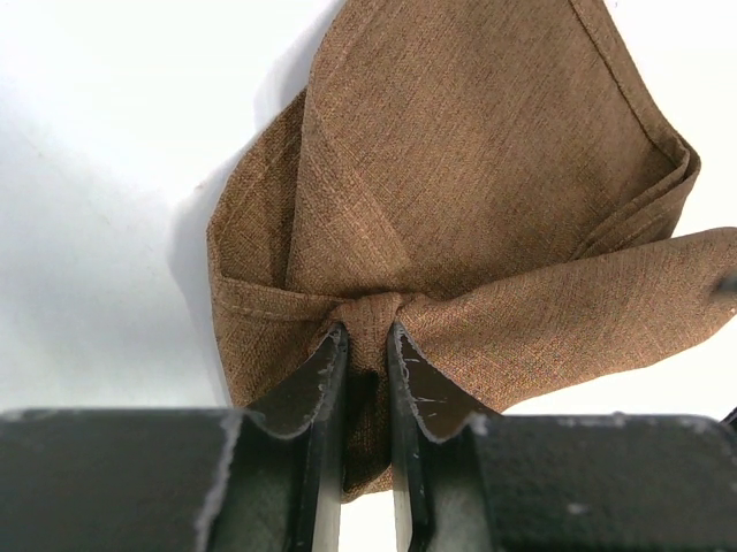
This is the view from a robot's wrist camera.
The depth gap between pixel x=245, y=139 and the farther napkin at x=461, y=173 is 3.2cm.
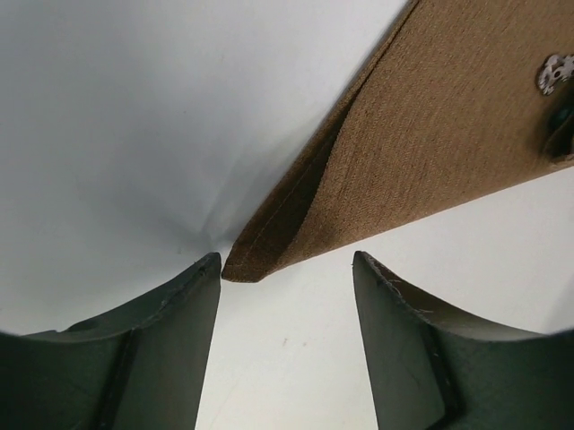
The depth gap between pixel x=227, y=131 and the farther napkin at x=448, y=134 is 6.3cm.
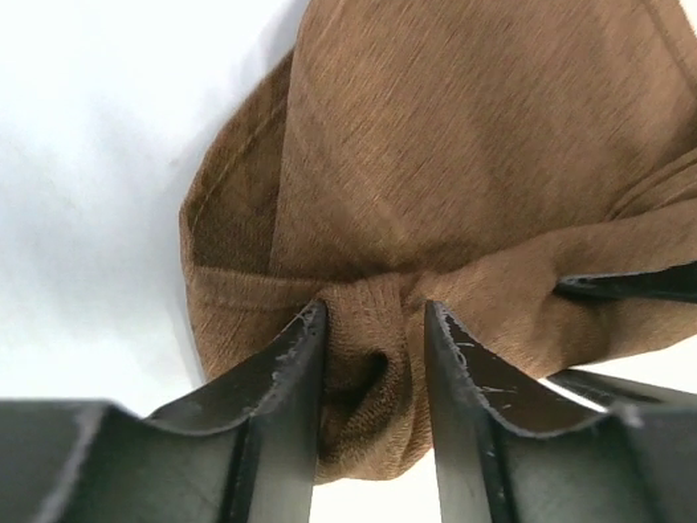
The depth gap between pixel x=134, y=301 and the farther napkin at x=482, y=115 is 2.5cm.
